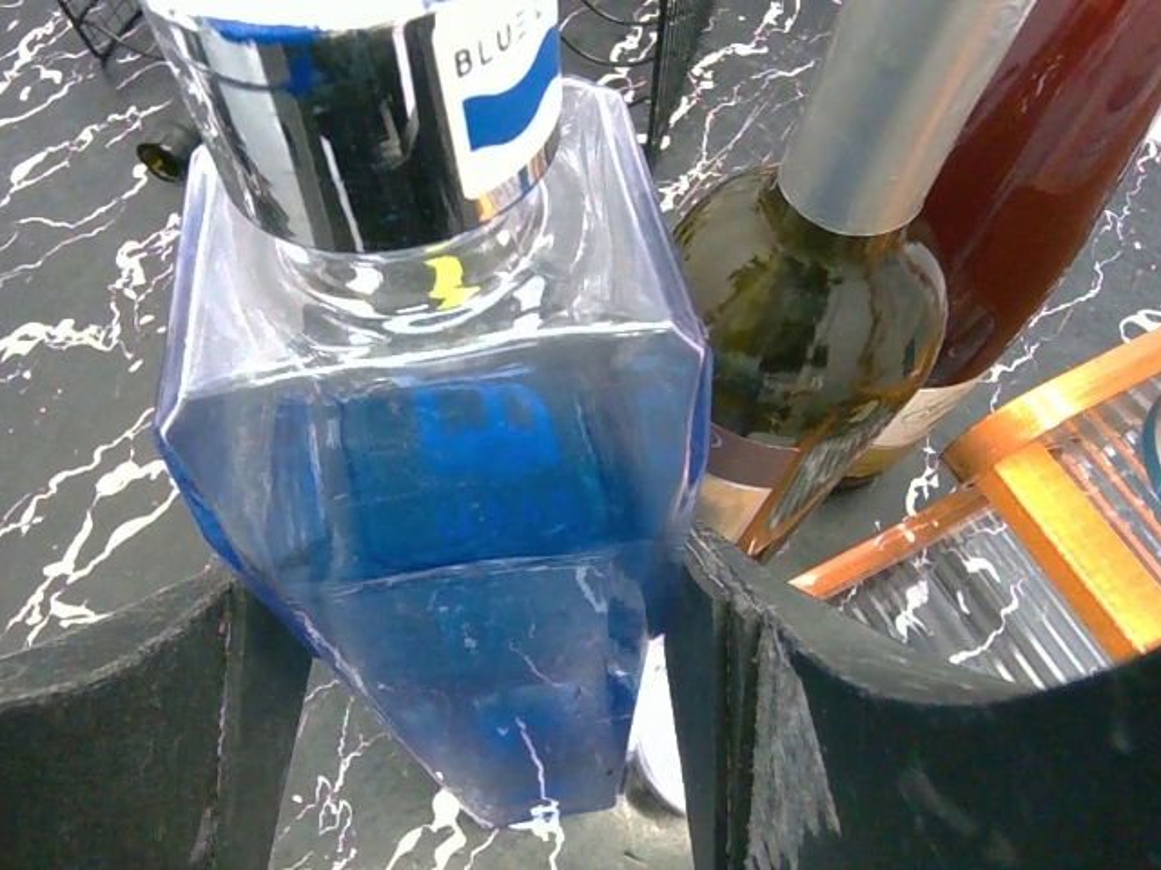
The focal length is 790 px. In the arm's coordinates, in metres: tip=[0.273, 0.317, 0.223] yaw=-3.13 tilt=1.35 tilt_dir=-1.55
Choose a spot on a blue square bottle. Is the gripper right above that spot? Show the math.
Blue square bottle: pixel (432, 403)
Where the gripper would land: (496, 536)
Gap right in the image ≈ 0.000 m
Gap up in the image ≈ -0.013 m (measured parallel to the ground, though from here the point appears above the landing spot)
Image right, in the arm's axes = (cos(yaw), sin(yaw)) = (cos(-3.13), sin(-3.13)) = (-1.000, -0.012)
Image up, in the arm's axes = (-sin(yaw), cos(yaw)) = (0.012, -1.000)
Move = gap right × image right + gap up × image up = 0.000 × (-1.000, -0.012) + (-0.013) × (0.012, -1.000) = (0.000, 0.013) m
Goal = tip + move = (0.273, 0.317) + (0.000, 0.013) = (0.273, 0.330) m
Distance to move = √(0.000² + 0.013²) = 0.013 m
Lined up (within 0.02 m)? 0.013 < 0.02, so yes
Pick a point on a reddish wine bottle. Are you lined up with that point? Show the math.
Reddish wine bottle: pixel (1100, 53)
Where the gripper would land: (496, 536)
Gap right in the image ≈ 0.138 m
Gap up in the image ≈ 0.106 m
Image right, in the arm's axes = (cos(yaw), sin(yaw)) = (cos(-3.13), sin(-3.13)) = (-1.000, -0.012)
Image up, in the arm's axes = (-sin(yaw), cos(yaw)) = (0.012, -1.000)
Move = gap right × image right + gap up × image up = 0.138 × (-1.000, -0.012) + 0.106 × (0.012, -1.000) = (-0.137, -0.108) m
Goal = tip + move = (0.273, 0.317) + (-0.137, -0.108) = (0.136, 0.209) m
Distance to move = √((-0.137)² + (-0.108)²) = 0.174 m
Lined up (within 0.02 m)? 0.174 ≥ 0.02, so no
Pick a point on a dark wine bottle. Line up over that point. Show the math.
Dark wine bottle: pixel (811, 263)
Where the gripper would land: (496, 536)
Gap right in the image ≈ 0.067 m
Gap up in the image ≈ 0.056 m
Image right, in the arm's axes = (cos(yaw), sin(yaw)) = (cos(-3.13), sin(-3.13)) = (-1.000, -0.012)
Image up, in the arm's axes = (-sin(yaw), cos(yaw)) = (0.012, -1.000)
Move = gap right × image right + gap up × image up = 0.067 × (-1.000, -0.012) + 0.056 × (0.012, -1.000) = (-0.066, -0.057) m
Goal = tip + move = (0.273, 0.317) + (-0.066, -0.057) = (0.207, 0.260) m
Distance to move = √((-0.066)² + (-0.057)²) = 0.087 m
Lined up to begin with (within 0.02 m)? 0.087 ≥ 0.02, so no
